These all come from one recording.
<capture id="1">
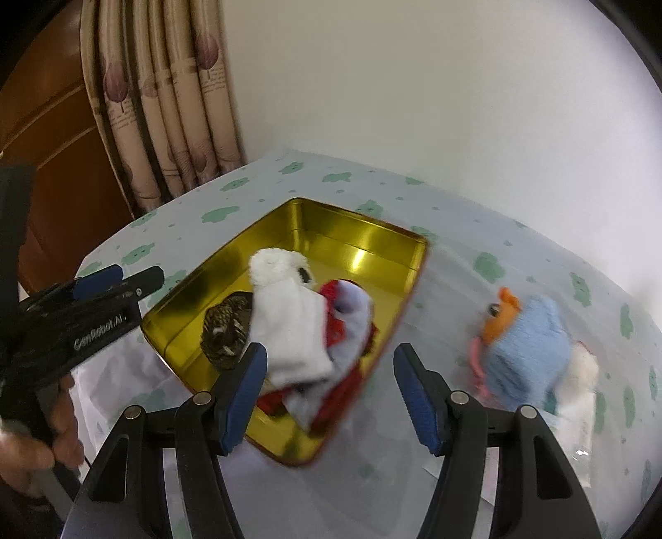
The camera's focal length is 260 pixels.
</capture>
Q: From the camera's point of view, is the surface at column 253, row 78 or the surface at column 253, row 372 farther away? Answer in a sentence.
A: Out of the surface at column 253, row 372 and the surface at column 253, row 78, the one further from the camera is the surface at column 253, row 78.
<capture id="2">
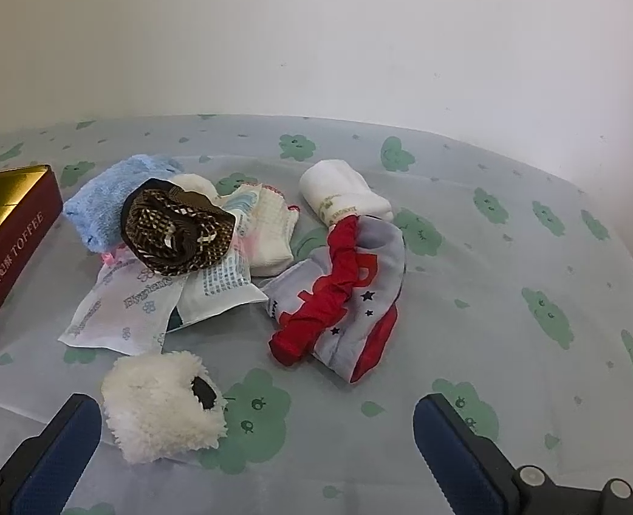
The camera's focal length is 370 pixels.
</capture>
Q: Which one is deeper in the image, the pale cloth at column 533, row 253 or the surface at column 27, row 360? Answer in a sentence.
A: Out of the surface at column 27, row 360 and the pale cloth at column 533, row 253, the one further from the camera is the pale cloth at column 533, row 253.
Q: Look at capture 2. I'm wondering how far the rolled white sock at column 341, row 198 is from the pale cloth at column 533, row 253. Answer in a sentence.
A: Between the pale cloth at column 533, row 253 and the rolled white sock at column 341, row 198, the distance is 20.5 centimeters.
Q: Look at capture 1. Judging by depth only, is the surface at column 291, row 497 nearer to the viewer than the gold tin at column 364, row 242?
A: Yep.
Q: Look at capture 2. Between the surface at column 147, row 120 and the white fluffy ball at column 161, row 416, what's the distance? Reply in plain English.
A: Straight-line distance, the surface at column 147, row 120 to the white fluffy ball at column 161, row 416: 48.2 centimeters.
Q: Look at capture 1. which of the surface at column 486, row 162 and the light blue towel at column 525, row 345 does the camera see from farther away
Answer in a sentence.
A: Of the surface at column 486, row 162 and the light blue towel at column 525, row 345, the one sitting further away is the surface at column 486, row 162.
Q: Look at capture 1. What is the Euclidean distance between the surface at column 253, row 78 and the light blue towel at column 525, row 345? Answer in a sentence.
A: The distance of the surface at column 253, row 78 from the light blue towel at column 525, row 345 is about 80.3 centimeters.
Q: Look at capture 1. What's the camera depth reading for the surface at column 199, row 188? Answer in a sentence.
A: The surface at column 199, row 188 has a depth from the camera of 47.9 centimeters.
